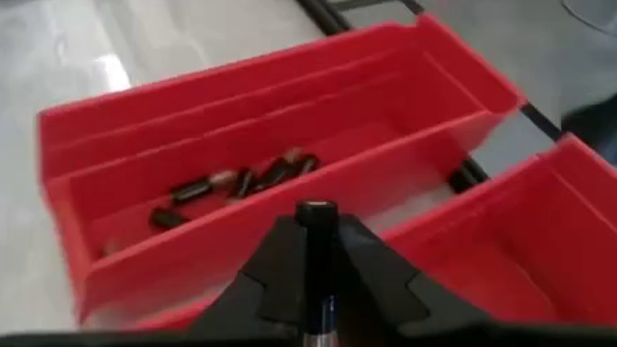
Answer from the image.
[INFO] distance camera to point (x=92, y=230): 12 inches.
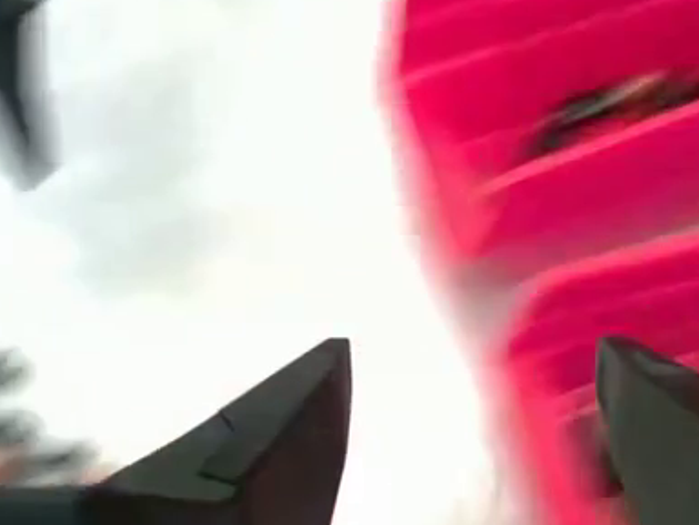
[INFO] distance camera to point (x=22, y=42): 10 inches.
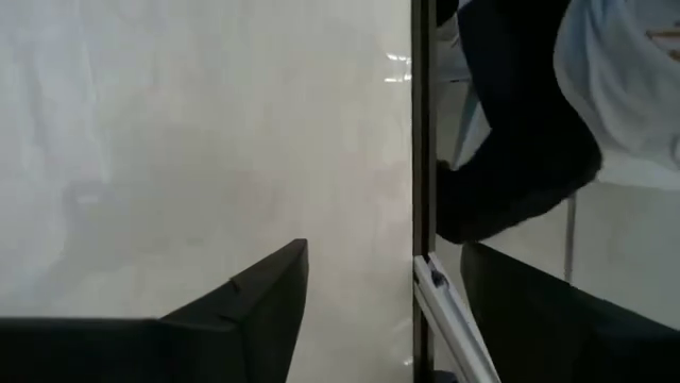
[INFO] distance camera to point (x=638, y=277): 38 inches.
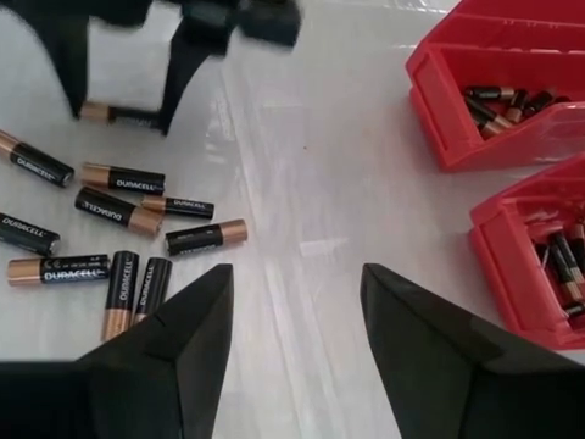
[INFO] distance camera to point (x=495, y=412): 2 inches.
